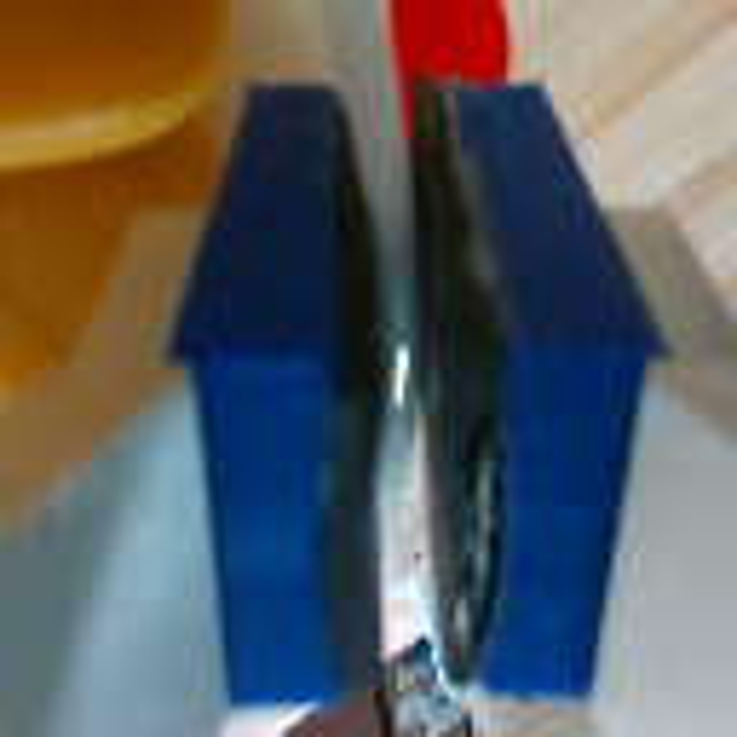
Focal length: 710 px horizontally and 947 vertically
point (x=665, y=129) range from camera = 44.1 centimetres.
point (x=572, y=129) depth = 42.3 centimetres.
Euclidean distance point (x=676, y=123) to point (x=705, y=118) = 1.9 centimetres.
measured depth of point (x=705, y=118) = 44.3 centimetres.
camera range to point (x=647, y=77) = 41.4 centimetres.
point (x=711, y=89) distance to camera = 43.1 centimetres.
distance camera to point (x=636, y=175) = 45.8 centimetres.
